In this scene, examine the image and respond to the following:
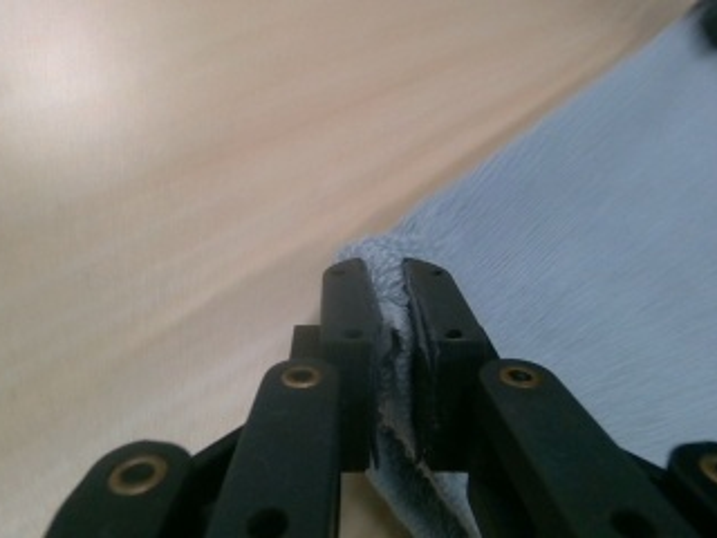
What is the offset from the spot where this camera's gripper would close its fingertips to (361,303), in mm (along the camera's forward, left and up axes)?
(-21, 4, 1)

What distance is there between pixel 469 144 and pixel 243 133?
0.334 feet

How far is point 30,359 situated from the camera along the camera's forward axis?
0.367 feet

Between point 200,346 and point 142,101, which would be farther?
point 142,101

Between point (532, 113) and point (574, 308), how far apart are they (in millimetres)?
127

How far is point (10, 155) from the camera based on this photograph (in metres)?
0.142

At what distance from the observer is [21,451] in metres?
0.101

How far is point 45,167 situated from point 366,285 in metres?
0.111

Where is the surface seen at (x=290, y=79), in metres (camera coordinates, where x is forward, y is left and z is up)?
(0.208, 0.030, 0.081)

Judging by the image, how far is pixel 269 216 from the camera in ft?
0.527

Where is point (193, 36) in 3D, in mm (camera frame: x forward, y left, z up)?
(205, 71, 100)

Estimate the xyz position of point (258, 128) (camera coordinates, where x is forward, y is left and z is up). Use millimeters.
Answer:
(184, 38, 53)

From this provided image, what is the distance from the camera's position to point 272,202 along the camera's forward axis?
0.539 ft

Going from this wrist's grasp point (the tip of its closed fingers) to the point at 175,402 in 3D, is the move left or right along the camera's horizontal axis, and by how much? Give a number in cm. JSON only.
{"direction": "left", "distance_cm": 4.9}

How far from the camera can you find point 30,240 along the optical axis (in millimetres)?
129

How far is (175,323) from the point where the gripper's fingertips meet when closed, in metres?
0.056

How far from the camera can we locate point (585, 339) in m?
0.167

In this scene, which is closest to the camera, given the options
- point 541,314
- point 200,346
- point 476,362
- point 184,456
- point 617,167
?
point 184,456

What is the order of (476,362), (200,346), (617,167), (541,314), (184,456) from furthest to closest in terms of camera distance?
1. (617,167)
2. (541,314)
3. (200,346)
4. (476,362)
5. (184,456)

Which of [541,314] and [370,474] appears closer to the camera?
[370,474]

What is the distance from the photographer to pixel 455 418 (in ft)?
0.267

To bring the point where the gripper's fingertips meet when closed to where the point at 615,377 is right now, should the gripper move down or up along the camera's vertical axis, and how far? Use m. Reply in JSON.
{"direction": "down", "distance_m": 0.028}

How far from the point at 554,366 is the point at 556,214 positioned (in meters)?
0.067

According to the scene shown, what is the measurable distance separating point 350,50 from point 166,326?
0.170 metres

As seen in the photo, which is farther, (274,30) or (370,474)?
(274,30)

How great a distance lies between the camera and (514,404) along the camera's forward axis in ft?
0.219

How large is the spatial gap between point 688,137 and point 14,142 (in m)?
0.283
